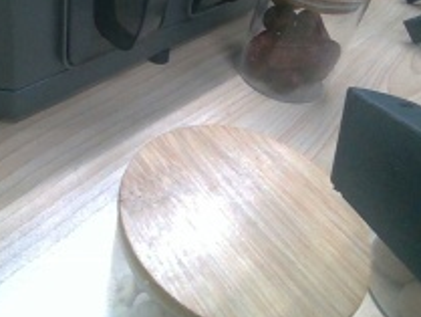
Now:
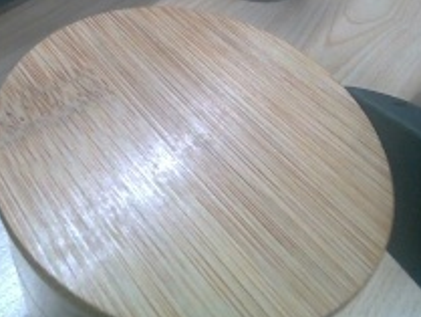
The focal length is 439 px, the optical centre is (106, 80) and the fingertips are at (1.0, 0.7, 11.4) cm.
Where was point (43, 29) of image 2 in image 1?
[107, 112]
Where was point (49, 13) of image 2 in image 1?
[112, 98]
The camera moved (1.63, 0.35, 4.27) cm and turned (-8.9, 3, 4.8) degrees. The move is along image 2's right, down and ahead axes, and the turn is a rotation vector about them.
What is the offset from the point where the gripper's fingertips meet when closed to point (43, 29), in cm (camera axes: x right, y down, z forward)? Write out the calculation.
Same point in image 1: (107, 112)
Lens distortion: small
Corrected for the turn = (107, 112) rotated by (8.9, -3, -4.8) degrees = (84, 45)
Disparity in x = 84 - 43 = 41 px
Pixels from centre = 84 - 106 = -22 px
Depth = (focal length * move right - pixels from centre * move ahead) / disparity = (439 * 1.63 - (-22) * 4.27) / 41 = (715.57 - (-93.94)) / 41 = 809.51 / 41 = 19.7 cm
Right of the camera = (x - centre x) * depth / focal length = (43 - 106) * 19.7 / 439 = -2.8 cm
Down from the camera = (y - centre y) * depth / focal length = (29 - 80) * 19.7 / 439 = -2.3 cm
Offset = (right, down, depth) - fingertips = (-2.8, -2.3, 19.7) - (1.0, 0.7, 11.4) = (-3.8, -3.0, 8.3) cm
Is that point where the fingertips would close? no
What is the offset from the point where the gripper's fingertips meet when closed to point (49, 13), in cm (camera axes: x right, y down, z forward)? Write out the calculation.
Same point in image 1: (112, 98)
Lens distortion: small
Corrected for the turn = (112, 98) rotated by (8.9, -3, -4.8) degrees = (88, 30)
Disparity in x = 88 - 49 = 39 px
Pixels from centre = 88 - 106 = -18 px
Depth = (focal length * move right - pixels from centre * move ahead) / disparity = (439 * 1.63 - (-18) * 4.27) / 39 = (715.57 - (-76.86)) / 39 = 792.43 / 39 = 20.3 cm
Right of the camera = (x - centre x) * depth / focal length = (49 - 106) * 20.3 / 439 = -2.6 cm
Down from the camera = (y - centre y) * depth / focal length = (13 - 80) * 20.3 / 439 = -3.1 cm
Offset = (right, down, depth) - fingertips = (-2.6, -3.1, 20.3) - (1.0, 0.7, 11.4) = (-3.6, -3.8, 8.9) cm
Is that point where the fingertips would close? no
